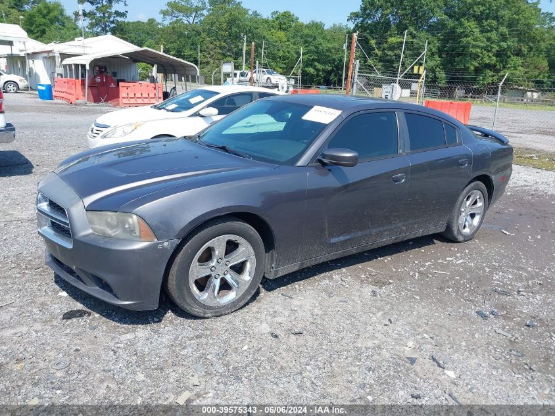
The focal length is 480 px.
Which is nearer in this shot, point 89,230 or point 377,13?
point 89,230

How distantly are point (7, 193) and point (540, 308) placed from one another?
6.58 m

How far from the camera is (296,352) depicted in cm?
327

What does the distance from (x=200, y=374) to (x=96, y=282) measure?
99 centimetres

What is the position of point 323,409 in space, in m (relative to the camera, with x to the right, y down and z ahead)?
(0.27, 1.16, 2.74)

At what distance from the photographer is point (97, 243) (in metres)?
3.13

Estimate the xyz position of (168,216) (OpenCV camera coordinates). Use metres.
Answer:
(-0.73, 0.06, 3.19)

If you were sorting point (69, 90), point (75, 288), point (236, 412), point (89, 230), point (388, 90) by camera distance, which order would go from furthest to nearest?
point (69, 90) > point (388, 90) > point (75, 288) > point (89, 230) > point (236, 412)

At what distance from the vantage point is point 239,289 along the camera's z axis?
369cm

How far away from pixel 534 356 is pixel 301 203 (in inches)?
80.4

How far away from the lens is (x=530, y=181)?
9.41 metres

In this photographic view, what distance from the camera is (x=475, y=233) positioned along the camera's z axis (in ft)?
19.1

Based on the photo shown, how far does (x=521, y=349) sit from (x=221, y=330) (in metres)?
2.22

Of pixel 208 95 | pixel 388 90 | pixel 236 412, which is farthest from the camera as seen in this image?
pixel 388 90

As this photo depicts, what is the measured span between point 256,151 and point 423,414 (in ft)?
8.04

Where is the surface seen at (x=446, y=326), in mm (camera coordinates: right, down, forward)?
(1334, 941, 3763)

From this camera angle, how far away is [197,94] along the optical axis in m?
9.48

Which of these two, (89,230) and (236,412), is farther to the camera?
(89,230)

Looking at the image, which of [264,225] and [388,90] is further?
[388,90]

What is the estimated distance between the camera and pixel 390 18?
6470 cm

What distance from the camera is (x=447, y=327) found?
12.3ft

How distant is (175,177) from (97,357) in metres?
1.34

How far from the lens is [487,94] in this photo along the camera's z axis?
5273 cm
